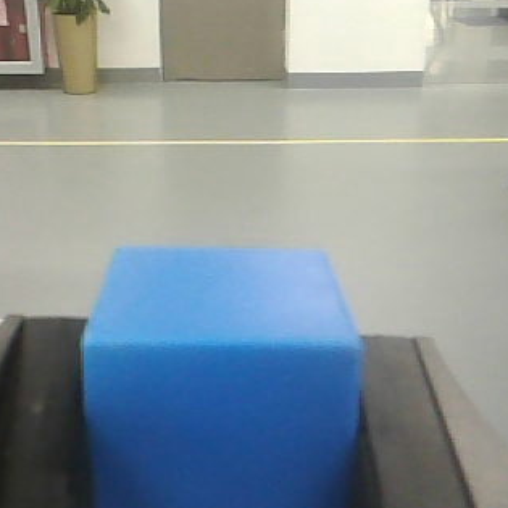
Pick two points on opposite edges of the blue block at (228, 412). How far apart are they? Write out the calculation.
Actual span ≈ 3.1 cm
Endpoints: (86, 412), (357, 412)
Span in the image = 357 - 86 = 271 px
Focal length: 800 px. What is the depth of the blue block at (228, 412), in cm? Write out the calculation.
Depth = focal length * actual span / span in the image = 800 * 3.1 / 271 = 9.2 cm
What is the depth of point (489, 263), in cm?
258.3
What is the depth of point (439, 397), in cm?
9.6
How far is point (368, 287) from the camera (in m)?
2.429
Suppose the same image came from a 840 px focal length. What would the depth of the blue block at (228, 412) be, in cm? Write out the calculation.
Depth = focal length * actual span / span in the image = 840 * 3.1 / 271 = 9.6 cm
